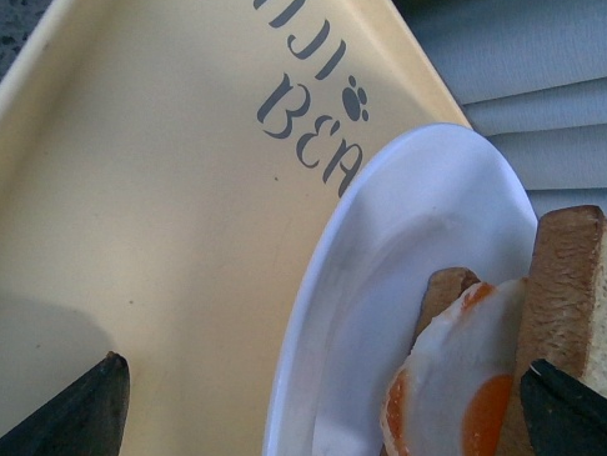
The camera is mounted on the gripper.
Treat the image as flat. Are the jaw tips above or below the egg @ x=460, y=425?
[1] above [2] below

[1]

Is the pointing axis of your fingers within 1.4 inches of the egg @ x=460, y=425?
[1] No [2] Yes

[1]

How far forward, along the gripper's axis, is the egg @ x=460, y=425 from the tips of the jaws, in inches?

1.0 inches

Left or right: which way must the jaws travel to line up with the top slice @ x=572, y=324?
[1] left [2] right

[2]

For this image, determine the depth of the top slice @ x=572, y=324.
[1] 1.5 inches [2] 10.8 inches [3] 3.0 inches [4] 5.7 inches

[4]

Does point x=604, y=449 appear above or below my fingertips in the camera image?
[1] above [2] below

[2]

